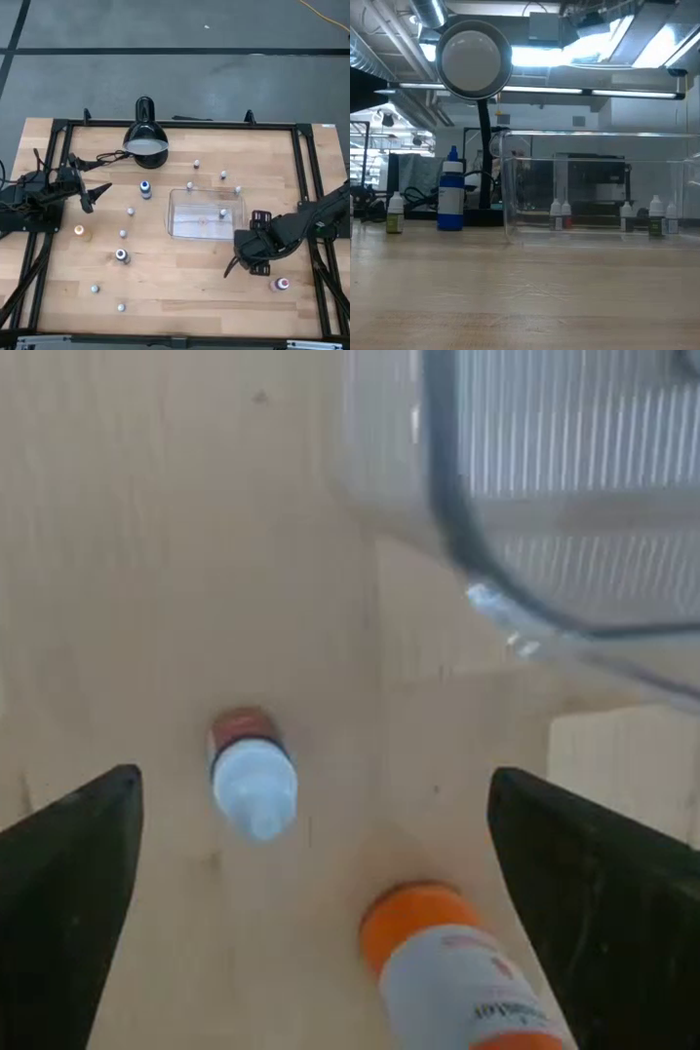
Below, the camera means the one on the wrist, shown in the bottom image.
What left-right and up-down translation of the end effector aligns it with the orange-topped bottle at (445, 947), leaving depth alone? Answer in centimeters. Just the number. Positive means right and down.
[+3.3, +5.4]
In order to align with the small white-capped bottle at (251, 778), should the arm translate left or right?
left
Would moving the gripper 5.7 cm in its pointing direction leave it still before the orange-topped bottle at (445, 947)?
nope
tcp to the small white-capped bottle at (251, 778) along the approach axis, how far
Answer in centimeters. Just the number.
2.0
